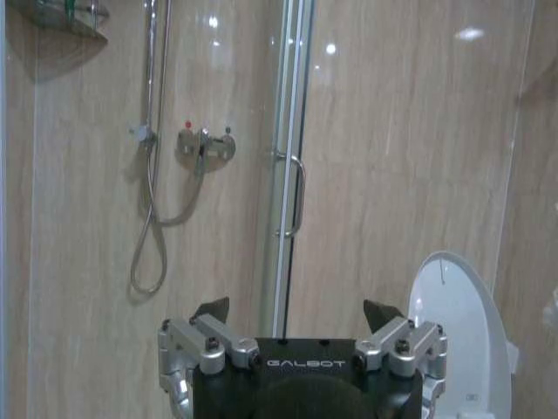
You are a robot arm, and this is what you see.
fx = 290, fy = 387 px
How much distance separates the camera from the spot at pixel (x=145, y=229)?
39 inches.
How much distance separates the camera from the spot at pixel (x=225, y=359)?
6 inches.
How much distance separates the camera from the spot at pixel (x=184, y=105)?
40 inches.
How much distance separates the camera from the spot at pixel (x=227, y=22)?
41 inches.
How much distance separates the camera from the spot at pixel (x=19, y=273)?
36 inches.
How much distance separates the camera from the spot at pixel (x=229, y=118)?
41 inches.
